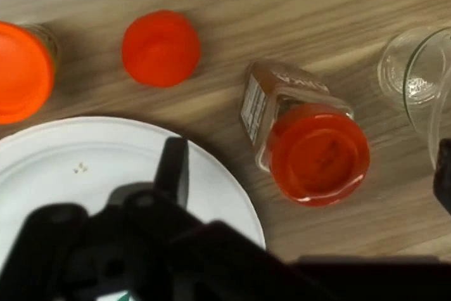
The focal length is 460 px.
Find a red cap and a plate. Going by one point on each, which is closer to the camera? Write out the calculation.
Red cap: at (161, 51), depth ≈ 24.1 cm
Plate: at (68, 159), depth ≈ 29.7 cm
Depths: 24.1 < 29.7
Closer: red cap
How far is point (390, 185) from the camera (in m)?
0.329
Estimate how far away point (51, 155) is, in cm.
28.9
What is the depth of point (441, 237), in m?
0.345
